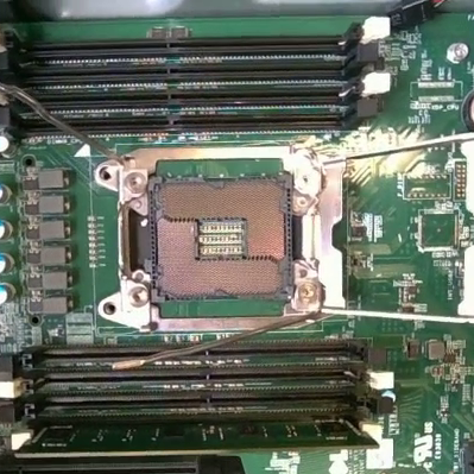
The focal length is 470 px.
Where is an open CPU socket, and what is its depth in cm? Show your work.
Pixel: (220, 238)
Edges: (307, 147), (313, 315)
Apparent span = sqrt((313 - 307)^2 + (315 - 147)^2) = 168 px
True span ≈ 7.0 cm
Distance from the camera = focal length * true span / apparent span = 470 * 7.0 / 168 = 19.6 cm
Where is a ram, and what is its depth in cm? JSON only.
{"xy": [102, 436], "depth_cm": 18.4}
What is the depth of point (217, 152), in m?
0.195
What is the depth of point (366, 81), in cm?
17.8
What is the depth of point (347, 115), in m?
0.186
